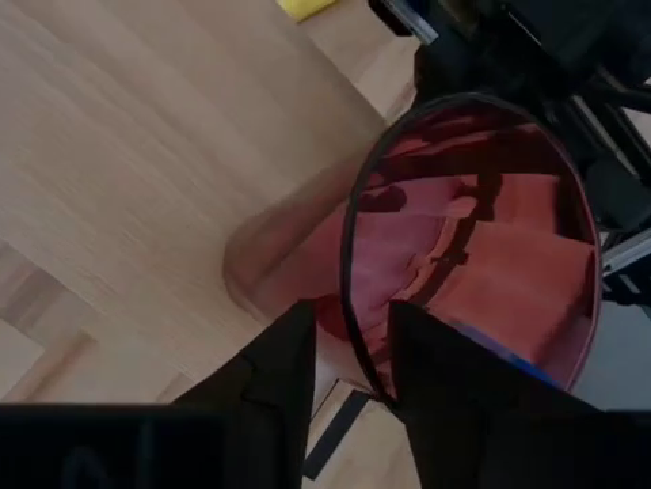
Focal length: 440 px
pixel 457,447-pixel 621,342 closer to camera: pixel 457,447
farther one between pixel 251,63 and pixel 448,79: pixel 251,63
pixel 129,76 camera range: 9.1 inches
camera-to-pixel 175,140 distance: 9.4 inches
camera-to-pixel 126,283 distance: 8.9 inches
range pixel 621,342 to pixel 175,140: 99.0 inches
